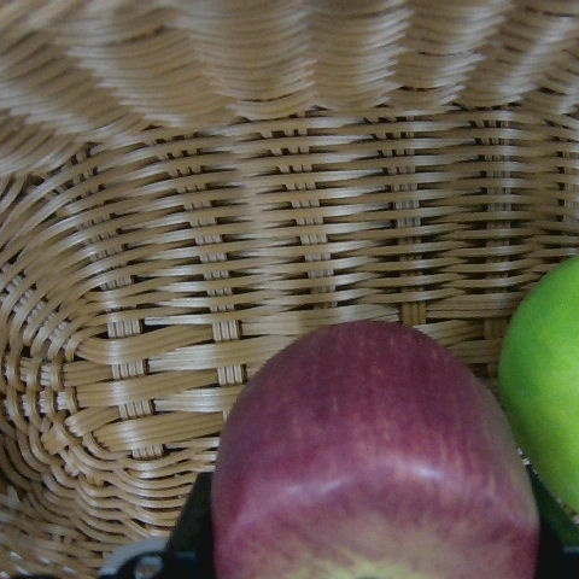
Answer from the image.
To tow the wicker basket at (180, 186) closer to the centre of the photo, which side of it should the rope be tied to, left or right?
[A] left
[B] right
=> B
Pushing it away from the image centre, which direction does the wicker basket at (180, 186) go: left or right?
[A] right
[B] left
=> B
